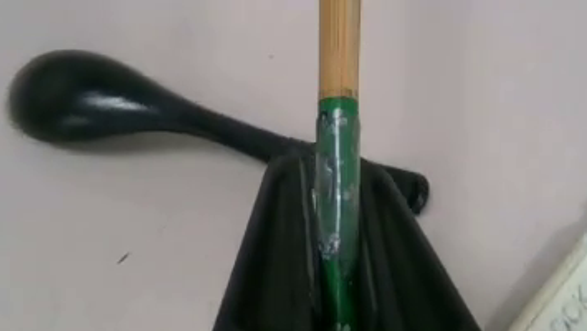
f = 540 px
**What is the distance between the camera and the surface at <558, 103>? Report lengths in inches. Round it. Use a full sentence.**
From the lens, the surface at <558, 103> is about 10 in away.

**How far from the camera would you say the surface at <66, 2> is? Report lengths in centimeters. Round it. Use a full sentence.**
From where the picture was taken, the surface at <66, 2> is about 26 cm away.

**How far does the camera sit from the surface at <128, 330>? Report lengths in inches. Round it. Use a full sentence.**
In camera coordinates, the surface at <128, 330> has a depth of 8 in.

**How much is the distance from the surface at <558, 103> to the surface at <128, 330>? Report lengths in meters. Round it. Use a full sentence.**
The vector from the surface at <558, 103> to the surface at <128, 330> has a length of 0.22 m.

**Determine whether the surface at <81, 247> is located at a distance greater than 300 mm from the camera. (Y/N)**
N

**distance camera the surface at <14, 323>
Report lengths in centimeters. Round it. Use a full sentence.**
From the viewpoint of this photo, the surface at <14, 323> is 20 cm away.

